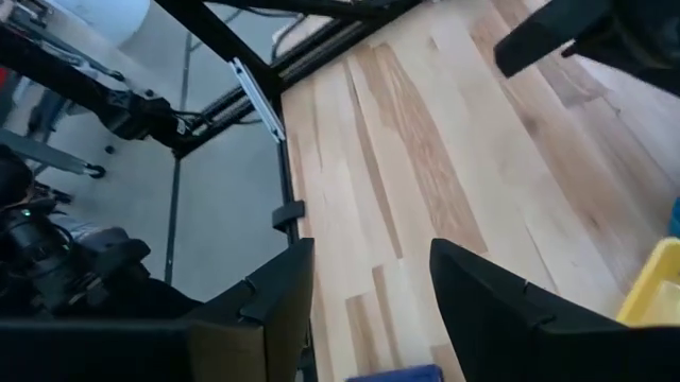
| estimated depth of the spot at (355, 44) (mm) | 591 |
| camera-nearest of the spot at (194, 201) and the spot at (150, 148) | spot at (194, 201) |
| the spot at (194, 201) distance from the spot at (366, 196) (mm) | 2050 |
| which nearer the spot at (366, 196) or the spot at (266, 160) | spot at (366, 196) |
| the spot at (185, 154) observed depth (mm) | 738 |
